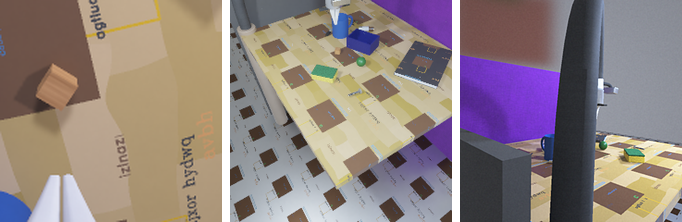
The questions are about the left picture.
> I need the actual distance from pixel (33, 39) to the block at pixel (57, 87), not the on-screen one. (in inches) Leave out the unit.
1.6
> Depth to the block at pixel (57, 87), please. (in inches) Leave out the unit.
9.4
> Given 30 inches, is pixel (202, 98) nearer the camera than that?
yep
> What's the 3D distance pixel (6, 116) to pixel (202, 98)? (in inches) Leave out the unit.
6.0
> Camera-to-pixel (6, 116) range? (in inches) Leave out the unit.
10.4
